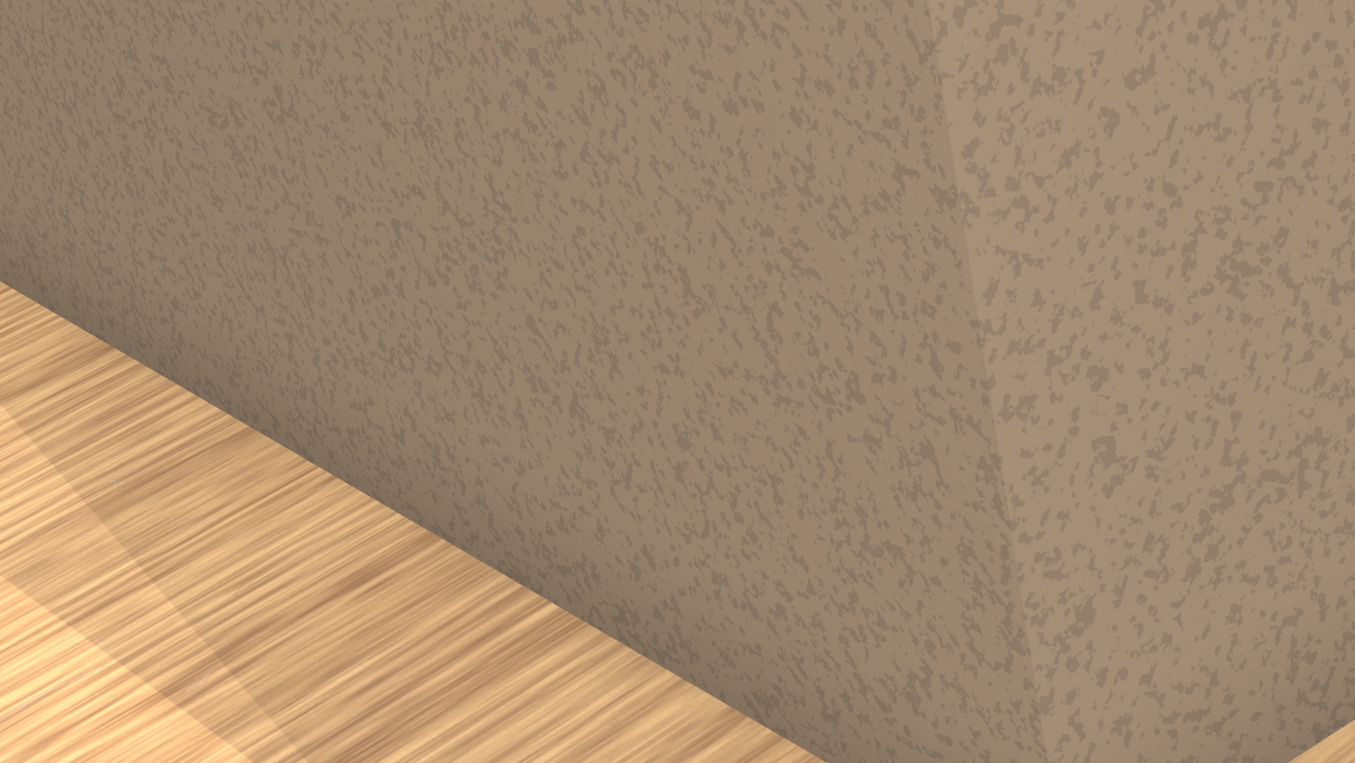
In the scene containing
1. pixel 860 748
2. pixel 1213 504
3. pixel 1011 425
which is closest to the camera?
pixel 1011 425

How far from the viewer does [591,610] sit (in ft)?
2.32

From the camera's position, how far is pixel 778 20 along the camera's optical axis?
0.55m

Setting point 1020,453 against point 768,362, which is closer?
point 1020,453

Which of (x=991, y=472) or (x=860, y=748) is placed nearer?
(x=991, y=472)

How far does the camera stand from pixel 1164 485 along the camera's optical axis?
579mm

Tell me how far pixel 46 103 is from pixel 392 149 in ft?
0.61

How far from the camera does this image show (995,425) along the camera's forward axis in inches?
21.66

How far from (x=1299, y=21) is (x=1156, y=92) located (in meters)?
0.03

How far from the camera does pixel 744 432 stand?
24.43 inches

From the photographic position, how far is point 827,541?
61.2 cm

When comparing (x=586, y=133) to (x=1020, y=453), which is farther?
(x=586, y=133)

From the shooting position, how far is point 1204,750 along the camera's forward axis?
60.6 cm

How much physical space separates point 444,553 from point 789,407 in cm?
17.2

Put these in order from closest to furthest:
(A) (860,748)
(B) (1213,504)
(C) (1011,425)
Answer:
(C) (1011,425) < (B) (1213,504) < (A) (860,748)

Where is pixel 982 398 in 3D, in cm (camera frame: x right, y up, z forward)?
(5.1, -0.3, 55.0)

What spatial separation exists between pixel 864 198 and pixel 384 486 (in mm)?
246

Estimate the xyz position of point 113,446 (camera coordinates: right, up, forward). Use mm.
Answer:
(-143, -17, 834)

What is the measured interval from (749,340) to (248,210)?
203 mm

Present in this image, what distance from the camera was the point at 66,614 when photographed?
0.76m

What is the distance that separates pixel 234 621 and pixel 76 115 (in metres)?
0.16

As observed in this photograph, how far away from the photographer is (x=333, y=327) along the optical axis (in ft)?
2.49

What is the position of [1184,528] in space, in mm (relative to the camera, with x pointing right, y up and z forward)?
(90, -26, 585)
